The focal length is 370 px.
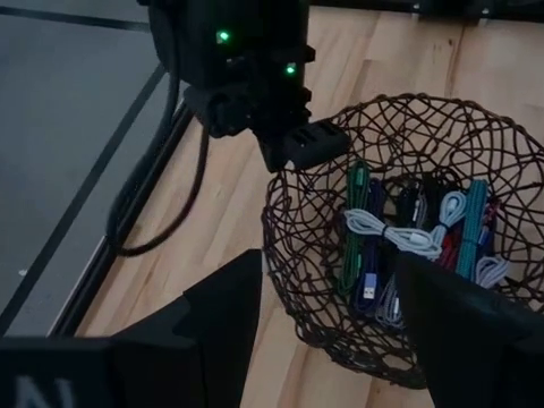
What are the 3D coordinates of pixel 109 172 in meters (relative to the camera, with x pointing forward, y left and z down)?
(1.827, 0.777, -0.150)

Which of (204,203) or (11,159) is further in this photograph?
(11,159)

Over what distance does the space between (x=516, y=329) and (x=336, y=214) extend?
0.424 meters

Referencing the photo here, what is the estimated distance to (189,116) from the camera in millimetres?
632

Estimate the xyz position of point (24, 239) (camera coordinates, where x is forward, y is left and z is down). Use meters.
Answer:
(1.779, 1.140, 0.166)

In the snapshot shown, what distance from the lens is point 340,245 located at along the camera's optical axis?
463 mm

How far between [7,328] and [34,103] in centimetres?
127.2

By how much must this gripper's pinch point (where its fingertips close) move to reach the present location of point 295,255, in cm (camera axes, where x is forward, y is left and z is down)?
(35.6, -1.1, 4.5)

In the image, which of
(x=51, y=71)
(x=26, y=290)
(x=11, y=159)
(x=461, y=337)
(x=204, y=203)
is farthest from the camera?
(x=51, y=71)

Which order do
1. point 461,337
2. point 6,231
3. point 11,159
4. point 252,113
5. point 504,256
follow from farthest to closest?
point 11,159
point 6,231
point 504,256
point 252,113
point 461,337

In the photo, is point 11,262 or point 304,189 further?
point 11,262

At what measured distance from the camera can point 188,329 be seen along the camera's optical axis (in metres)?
0.063

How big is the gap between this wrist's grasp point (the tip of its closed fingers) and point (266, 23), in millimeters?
236

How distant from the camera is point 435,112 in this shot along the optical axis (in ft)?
1.678

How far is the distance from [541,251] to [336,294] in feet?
0.811

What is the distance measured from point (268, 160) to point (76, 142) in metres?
1.873

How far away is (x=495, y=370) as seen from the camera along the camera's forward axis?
0.195ft

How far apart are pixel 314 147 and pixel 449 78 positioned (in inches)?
14.08

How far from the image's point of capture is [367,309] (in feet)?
1.351

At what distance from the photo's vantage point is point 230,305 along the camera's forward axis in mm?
73

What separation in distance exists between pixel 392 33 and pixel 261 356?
1.793ft

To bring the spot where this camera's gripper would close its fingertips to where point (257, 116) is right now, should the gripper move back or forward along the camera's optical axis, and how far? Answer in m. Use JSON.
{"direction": "forward", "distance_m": 0.225}

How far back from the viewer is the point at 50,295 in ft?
5.263

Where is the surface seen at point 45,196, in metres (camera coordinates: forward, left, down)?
(1.864, 1.094, -0.035)

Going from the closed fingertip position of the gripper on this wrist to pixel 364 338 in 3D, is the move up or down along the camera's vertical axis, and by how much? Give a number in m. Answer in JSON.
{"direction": "down", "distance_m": 0.128}

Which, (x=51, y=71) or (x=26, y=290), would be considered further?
(x=51, y=71)

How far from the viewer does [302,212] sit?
0.498 m
